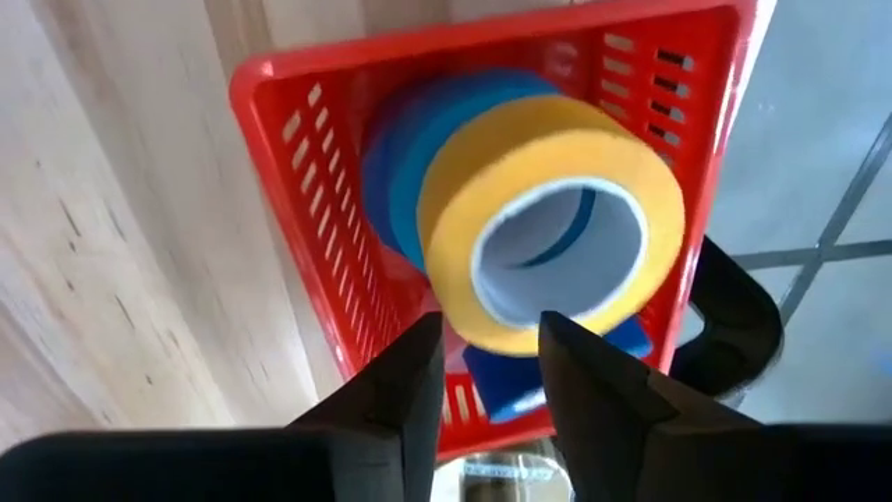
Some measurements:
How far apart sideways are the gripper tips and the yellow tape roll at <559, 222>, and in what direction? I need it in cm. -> Right: 1.7cm
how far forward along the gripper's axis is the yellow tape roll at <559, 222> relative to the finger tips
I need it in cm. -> Approx. 1.9cm
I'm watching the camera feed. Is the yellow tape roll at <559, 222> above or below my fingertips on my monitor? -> Above
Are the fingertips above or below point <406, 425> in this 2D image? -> Above
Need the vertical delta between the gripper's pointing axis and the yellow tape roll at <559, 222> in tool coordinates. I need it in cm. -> Up: 2.1cm
